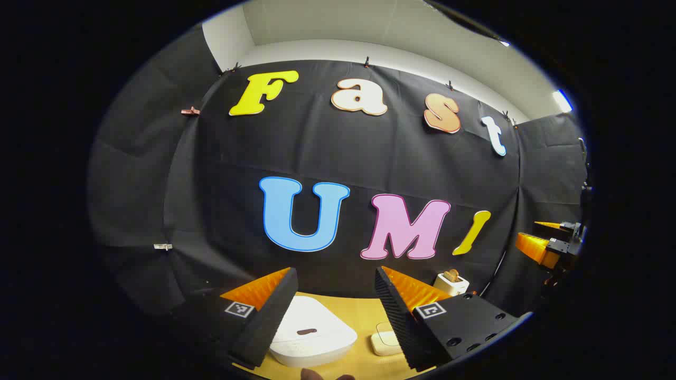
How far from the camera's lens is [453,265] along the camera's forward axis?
0.601 metres

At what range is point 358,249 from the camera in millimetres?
606

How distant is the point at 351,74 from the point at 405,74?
306mm

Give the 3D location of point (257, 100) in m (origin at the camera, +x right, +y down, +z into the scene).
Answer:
(-0.360, -0.485, 0.586)

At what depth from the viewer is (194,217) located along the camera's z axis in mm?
561

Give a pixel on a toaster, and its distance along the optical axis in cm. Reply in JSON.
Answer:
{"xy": [450, 283], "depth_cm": 52.1}

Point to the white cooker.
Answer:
(311, 338)

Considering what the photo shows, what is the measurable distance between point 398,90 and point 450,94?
0.330m

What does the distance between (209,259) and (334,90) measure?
1042 millimetres

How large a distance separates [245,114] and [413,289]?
2.691ft

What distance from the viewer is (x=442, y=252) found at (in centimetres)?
59.5

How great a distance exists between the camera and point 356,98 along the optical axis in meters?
0.609

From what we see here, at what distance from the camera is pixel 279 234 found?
0.590 meters

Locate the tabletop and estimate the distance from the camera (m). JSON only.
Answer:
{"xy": [365, 322], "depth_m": 0.493}

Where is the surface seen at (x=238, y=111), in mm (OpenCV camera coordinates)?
(-446, -432, 583)

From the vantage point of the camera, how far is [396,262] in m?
0.602

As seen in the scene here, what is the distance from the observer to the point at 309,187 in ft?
1.941
